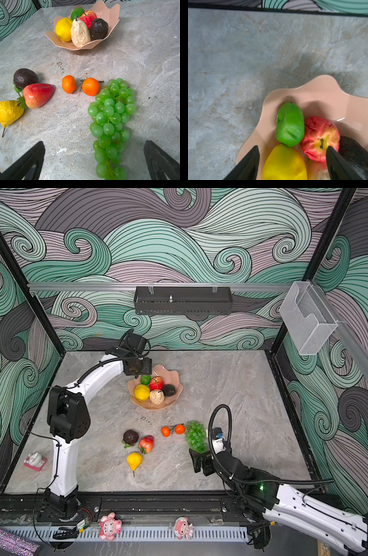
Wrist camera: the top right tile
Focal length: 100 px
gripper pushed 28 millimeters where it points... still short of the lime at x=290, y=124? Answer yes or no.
yes
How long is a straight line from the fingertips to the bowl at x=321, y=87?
118 millimeters
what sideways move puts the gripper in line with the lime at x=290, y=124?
left: 2 millimeters
